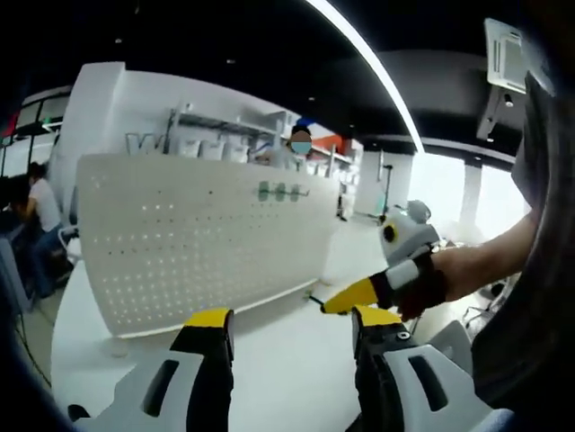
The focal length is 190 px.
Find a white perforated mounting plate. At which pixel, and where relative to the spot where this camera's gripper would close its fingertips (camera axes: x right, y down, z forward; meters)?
[198, 247], offset (-0.180, 0.005, 0.221)

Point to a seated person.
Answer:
(40, 202)

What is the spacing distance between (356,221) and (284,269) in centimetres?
175.2

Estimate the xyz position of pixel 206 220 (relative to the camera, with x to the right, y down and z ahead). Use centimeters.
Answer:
(-16.4, 0.1, 34.7)

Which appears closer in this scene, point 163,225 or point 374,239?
point 163,225

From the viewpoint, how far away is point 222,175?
0.349m

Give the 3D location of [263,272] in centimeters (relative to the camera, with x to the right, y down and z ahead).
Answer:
(-7.0, 13.8, 48.8)

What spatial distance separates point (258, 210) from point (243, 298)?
0.760 feet

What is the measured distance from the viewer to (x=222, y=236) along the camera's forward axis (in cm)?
38.0

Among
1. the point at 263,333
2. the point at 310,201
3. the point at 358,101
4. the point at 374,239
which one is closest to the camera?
the point at 263,333

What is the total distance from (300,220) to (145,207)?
399 mm

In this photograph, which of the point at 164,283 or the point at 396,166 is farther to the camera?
the point at 396,166

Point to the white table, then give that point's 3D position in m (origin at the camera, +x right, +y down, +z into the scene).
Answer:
(287, 346), at (-0.005, 0.279, 0.357)

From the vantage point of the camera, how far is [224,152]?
7.196 ft

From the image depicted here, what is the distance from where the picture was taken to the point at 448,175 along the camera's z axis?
3948 millimetres

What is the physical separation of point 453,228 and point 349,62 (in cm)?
484.3

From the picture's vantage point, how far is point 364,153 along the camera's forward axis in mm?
5415

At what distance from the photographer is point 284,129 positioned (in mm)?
2783

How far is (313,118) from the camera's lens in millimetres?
3758

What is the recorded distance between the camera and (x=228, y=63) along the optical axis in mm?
1820
